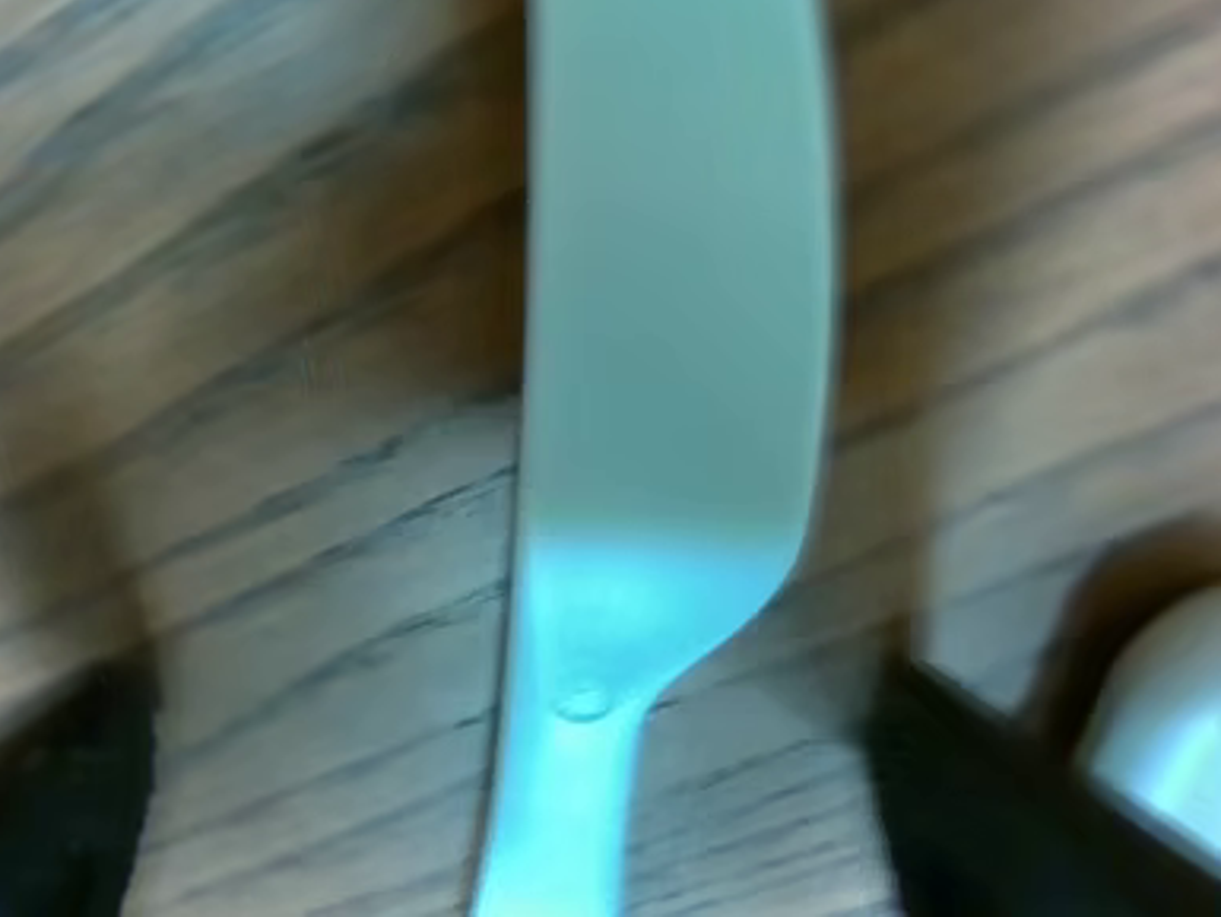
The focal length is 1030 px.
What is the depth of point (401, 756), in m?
0.100
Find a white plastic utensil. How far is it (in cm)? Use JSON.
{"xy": [683, 150], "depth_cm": 6.5}
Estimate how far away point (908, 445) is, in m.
0.083
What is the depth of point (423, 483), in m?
0.086
